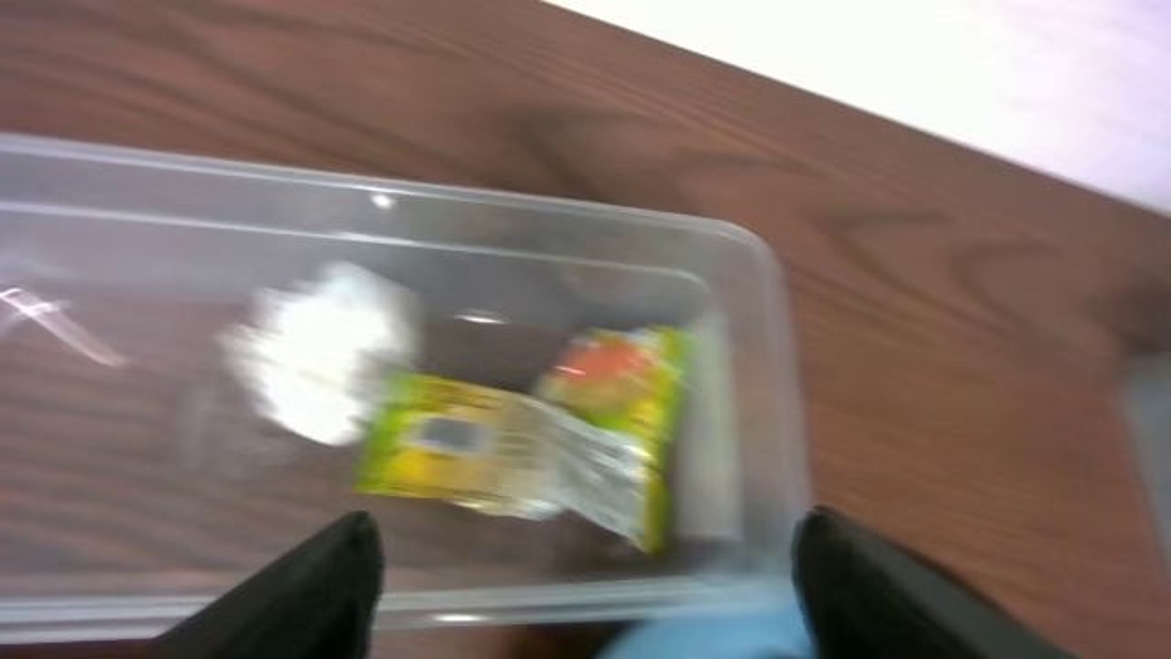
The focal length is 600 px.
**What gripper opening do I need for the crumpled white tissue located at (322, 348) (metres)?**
Approximately 0.072 m.

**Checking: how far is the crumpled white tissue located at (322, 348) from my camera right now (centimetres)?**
It's 25.0 cm away.

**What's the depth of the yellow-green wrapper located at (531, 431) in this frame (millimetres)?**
Close to 254 mm.

